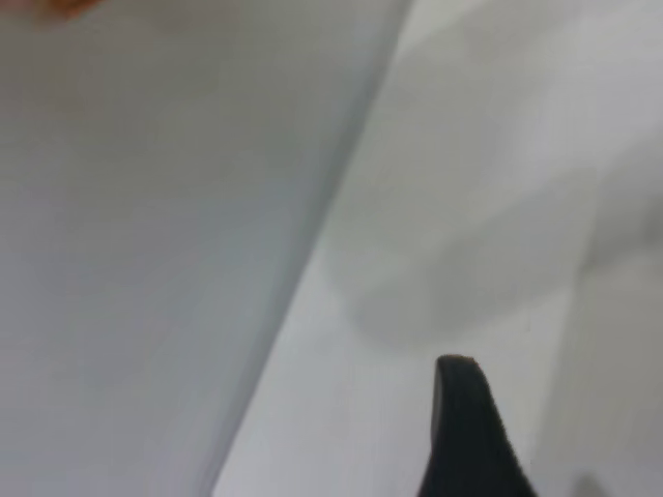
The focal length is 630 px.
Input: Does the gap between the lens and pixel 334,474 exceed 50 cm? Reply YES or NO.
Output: NO
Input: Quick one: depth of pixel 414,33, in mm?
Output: About 494 mm
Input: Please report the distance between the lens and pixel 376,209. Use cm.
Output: About 43.6 cm
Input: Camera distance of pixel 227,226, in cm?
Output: About 42.9 cm
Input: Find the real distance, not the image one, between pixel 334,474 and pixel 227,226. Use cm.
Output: About 17.5 cm
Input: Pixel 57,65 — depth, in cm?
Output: About 32.5 cm
